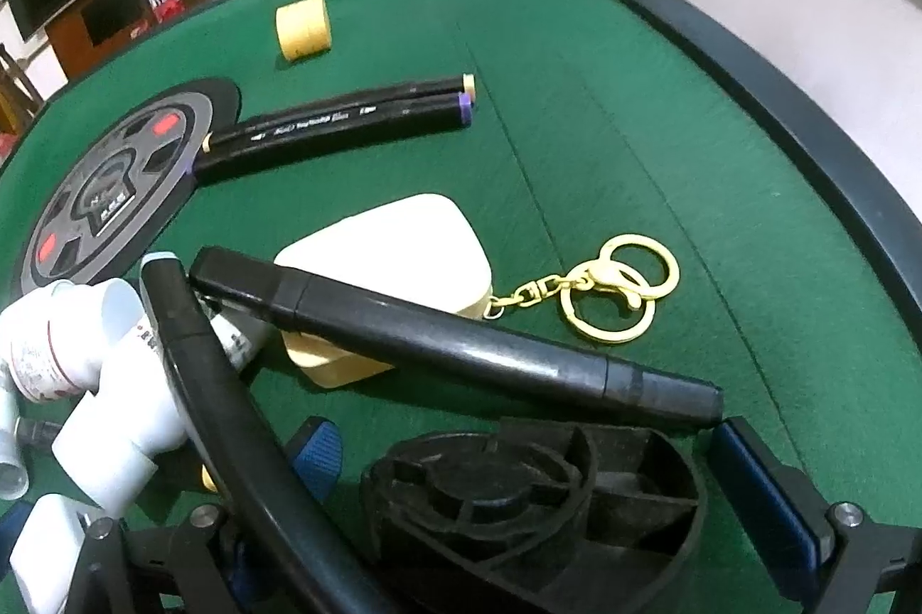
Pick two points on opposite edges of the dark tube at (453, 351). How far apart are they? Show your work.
Real span ≈ 1.4 cm
Endpoints: (447, 375), (463, 318)
Apparent span = √((463 - 447)² + (375 - 318)²) = 59 px
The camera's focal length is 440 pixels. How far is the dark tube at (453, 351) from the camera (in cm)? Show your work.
Distance = focal length · real span / apparent span = 440 · 1.4 / 59 = 10.4 cm
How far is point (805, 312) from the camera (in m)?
0.135
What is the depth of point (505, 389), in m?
0.100
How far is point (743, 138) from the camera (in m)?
0.189
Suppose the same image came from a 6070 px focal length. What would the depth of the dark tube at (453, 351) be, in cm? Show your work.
Distance = focal length · real span / apparent span = 6070 · 1.4 / 59 = 144.0 cm
